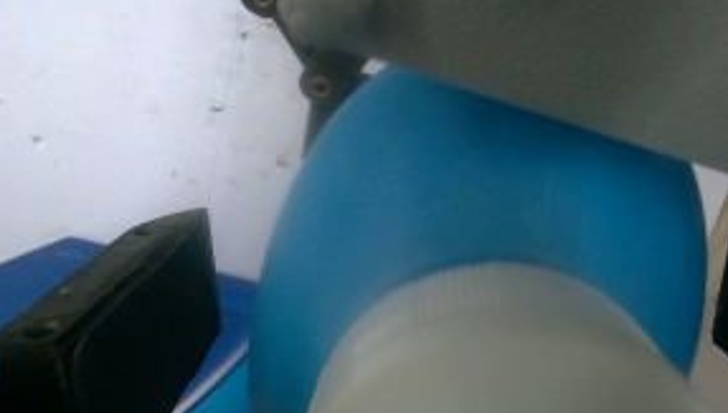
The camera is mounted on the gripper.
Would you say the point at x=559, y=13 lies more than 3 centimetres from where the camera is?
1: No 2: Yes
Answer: 2: Yes
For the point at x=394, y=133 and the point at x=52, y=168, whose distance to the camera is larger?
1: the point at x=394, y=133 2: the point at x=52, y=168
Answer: 2: the point at x=52, y=168
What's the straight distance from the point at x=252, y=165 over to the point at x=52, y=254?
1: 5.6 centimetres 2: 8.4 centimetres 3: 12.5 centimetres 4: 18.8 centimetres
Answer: 3: 12.5 centimetres
